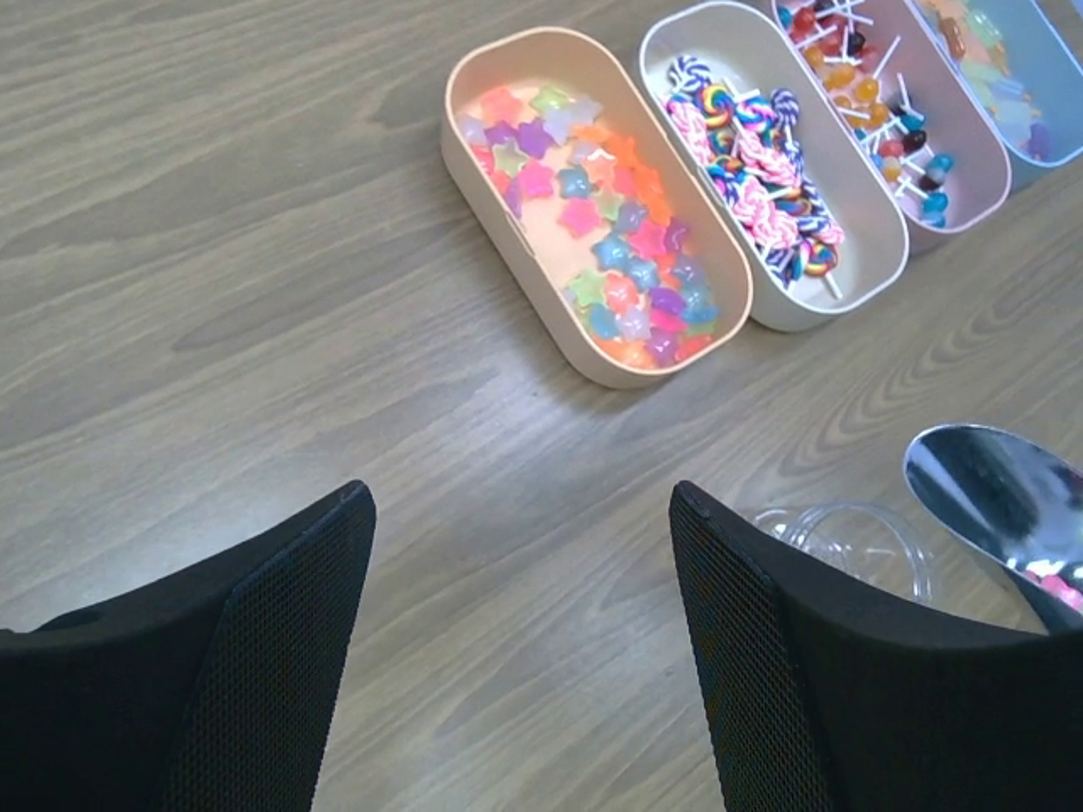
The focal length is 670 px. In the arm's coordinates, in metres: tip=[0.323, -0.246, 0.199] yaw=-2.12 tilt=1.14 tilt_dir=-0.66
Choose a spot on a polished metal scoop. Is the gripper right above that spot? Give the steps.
Polished metal scoop: at (1006, 494)
Where the gripper would land: (441, 544)
Gap right in the image ~ 0.189 m
Gap up in the image ~ 0.013 m
Image right, in the arm's axes = (cos(yaw), sin(yaw)) = (cos(-2.12), sin(-2.12)) = (-0.522, -0.853)
Image up, in the arm's axes = (-sin(yaw), cos(yaw)) = (0.853, -0.522)
Move = gap right * image right + gap up * image up = 0.189 * (-0.522, -0.853) + 0.013 * (0.853, -0.522) = (-0.088, -0.168) m
Goal = tip + move = (0.323, -0.246) + (-0.088, -0.168) = (0.235, -0.414) m
Length of the move = sqrt((-0.088)**2 + (-0.168)**2) = 0.190 m
Lined up (within 0.02 m)? 0.190 >= 0.02, so no
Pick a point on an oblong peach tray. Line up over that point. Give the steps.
Oblong peach tray: at (562, 58)
Where the gripper would land: (441, 544)
Gap right in the image ~ 0.051 m
Gap up in the image ~ 0.258 m
Image right, in the arm's axes = (cos(yaw), sin(yaw)) = (cos(-2.12), sin(-2.12)) = (-0.522, -0.853)
Image up, in the arm's axes = (-sin(yaw), cos(yaw)) = (0.853, -0.522)
Move = gap right * image right + gap up * image up = 0.051 * (-0.522, -0.853) + 0.258 * (0.853, -0.522) = (0.193, -0.178) m
Goal = tip + move = (0.323, -0.246) + (0.193, -0.178) = (0.516, -0.424) m
Length of the move = sqrt(0.193**2 + (-0.178)**2) = 0.263 m
Lined up to begin with (within 0.02 m)? 0.263 >= 0.02, so no
